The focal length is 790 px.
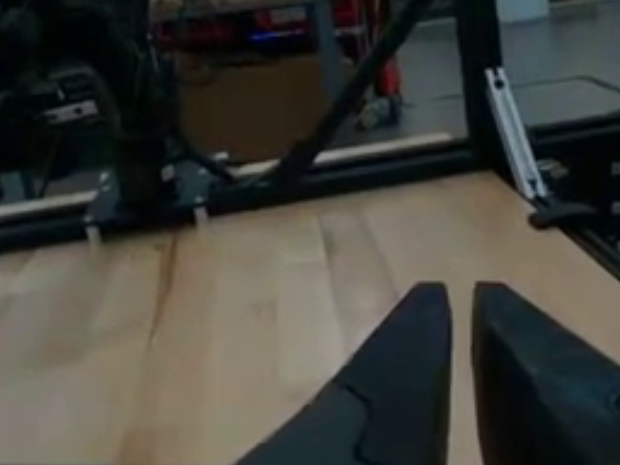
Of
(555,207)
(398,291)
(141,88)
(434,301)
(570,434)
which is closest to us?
(570,434)

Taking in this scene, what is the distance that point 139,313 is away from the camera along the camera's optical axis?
63.3cm

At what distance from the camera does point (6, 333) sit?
0.639 m

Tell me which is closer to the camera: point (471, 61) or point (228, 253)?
point (228, 253)

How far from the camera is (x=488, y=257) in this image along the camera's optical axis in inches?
24.62

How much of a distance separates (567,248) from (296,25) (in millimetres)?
2236

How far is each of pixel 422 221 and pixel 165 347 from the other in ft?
0.898

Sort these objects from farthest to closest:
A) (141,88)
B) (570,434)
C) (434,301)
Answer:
(141,88) → (434,301) → (570,434)

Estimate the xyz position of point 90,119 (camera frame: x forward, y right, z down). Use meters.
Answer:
(0.629, -0.169, -0.089)

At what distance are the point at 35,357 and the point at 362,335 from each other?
0.778ft

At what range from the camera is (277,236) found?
2.471 feet

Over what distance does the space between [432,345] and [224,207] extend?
75.3cm

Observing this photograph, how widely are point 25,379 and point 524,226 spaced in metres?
0.409

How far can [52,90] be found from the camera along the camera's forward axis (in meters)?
0.605

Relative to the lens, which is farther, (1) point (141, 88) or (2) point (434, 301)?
(1) point (141, 88)

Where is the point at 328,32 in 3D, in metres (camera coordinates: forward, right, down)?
(2.488, 0.064, -0.641)

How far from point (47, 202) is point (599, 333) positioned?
65.4 centimetres

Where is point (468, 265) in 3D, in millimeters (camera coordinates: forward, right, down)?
(616, 127, 26)

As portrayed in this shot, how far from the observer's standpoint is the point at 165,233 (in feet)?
2.635

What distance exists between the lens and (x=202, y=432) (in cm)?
46.4

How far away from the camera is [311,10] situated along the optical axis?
2.500m

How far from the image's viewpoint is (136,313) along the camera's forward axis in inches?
24.96

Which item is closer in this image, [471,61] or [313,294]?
[313,294]
